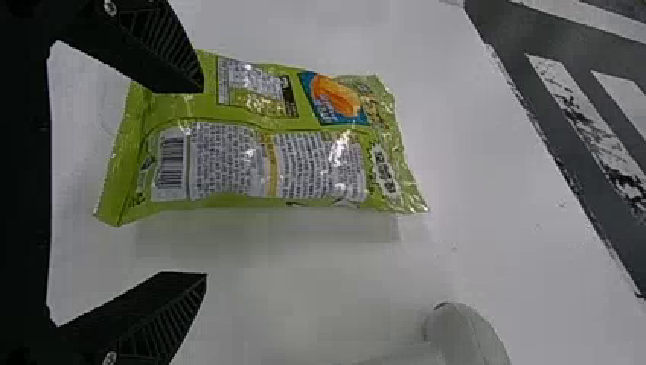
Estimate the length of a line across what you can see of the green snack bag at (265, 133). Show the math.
Real size ≈ 23.0 cm
Endpoints: (116, 140), (396, 128)
Apparent size = √((396 − 116)² + (140 − 128)²) = 280 px
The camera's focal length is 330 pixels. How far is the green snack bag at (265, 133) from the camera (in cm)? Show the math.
Distance = focal length × real size ÷ apparent size = 330 × 23.0 ÷ 280 = 27.1 cm
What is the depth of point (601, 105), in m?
2.408
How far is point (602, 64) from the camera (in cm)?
288.4
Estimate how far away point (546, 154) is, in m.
0.438
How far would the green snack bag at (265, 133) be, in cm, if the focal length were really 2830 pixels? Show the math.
Distance = focal length × real size ÷ apparent size = 2830 × 23.0 ÷ 280 = 232.5 cm
